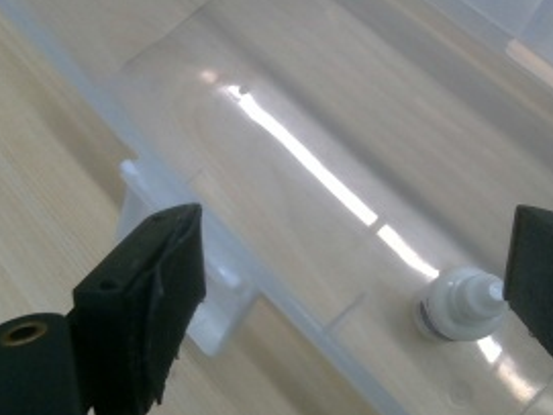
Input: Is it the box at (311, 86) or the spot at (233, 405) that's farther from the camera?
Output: The box at (311, 86)
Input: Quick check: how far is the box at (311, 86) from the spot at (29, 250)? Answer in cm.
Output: About 19 cm
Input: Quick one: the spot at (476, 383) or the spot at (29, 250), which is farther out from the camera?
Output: The spot at (29, 250)
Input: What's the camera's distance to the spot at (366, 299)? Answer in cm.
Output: About 23 cm
